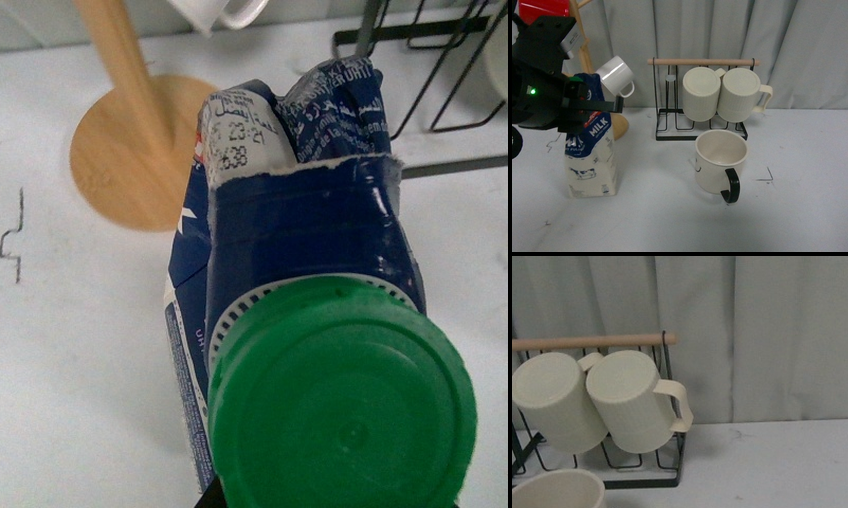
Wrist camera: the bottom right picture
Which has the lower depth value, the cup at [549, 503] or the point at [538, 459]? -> The cup at [549, 503] is closest.
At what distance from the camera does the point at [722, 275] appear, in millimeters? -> Depth: 500 mm.
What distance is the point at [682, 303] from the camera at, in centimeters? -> I'd estimate 52 cm.
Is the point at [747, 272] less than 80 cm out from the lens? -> yep
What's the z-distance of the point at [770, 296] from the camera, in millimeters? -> I'd say 502 mm.
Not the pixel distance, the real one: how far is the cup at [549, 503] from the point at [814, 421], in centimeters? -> Straight line: 40 cm.
